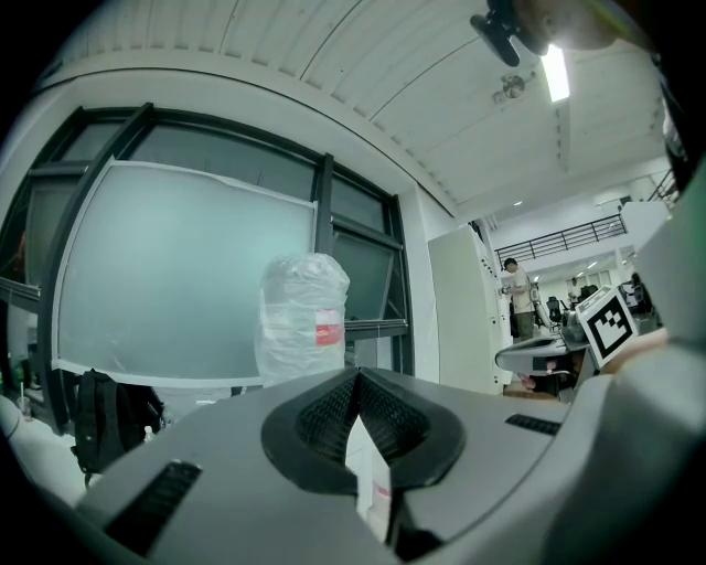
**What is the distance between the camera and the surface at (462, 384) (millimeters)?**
1039 mm

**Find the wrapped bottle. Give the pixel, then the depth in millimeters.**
(301, 315), 404 mm

